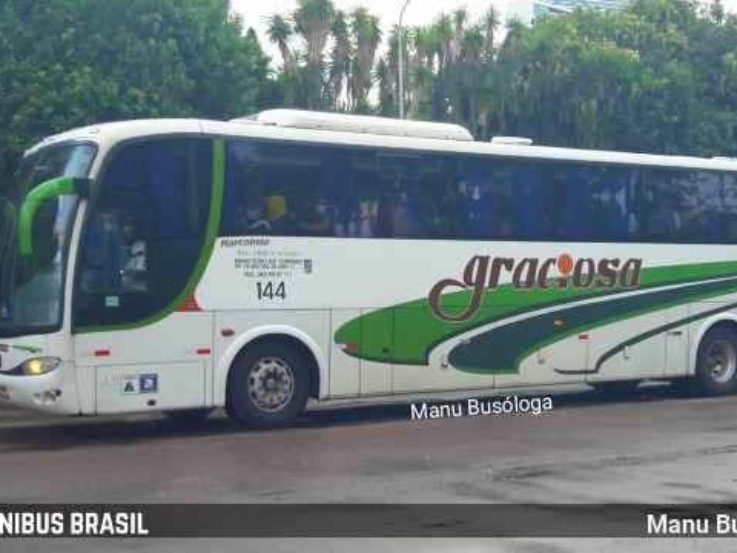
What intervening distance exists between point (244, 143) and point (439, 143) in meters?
2.88

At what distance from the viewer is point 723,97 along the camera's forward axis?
46.6 metres

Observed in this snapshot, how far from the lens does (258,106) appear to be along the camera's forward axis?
34961mm

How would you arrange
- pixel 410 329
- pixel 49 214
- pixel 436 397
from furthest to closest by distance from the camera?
pixel 436 397
pixel 410 329
pixel 49 214

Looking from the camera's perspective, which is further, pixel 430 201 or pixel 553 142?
pixel 553 142

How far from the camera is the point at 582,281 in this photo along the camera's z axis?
1712 cm

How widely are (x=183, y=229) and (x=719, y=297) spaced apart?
9.10m

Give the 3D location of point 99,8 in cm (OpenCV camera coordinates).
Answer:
(-567, -564, 2572)

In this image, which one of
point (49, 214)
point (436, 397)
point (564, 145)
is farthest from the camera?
point (564, 145)

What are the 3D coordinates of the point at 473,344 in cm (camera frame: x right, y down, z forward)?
(139, 91, 1604)

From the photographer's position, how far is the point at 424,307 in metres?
15.6

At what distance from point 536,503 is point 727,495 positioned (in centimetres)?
160

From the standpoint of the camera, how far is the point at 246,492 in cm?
979

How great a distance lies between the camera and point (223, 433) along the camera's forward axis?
14.0m

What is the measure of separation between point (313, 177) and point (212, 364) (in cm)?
259

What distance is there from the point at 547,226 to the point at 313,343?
4.04 meters

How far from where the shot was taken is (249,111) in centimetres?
2804

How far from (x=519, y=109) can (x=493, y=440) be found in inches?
1319

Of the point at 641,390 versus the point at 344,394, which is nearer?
the point at 344,394

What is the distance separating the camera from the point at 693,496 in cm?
949

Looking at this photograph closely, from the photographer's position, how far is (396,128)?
15598 mm

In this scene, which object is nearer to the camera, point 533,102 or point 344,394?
point 344,394

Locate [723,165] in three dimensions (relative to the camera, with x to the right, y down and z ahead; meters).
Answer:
(5.59, -1.75, 18.93)
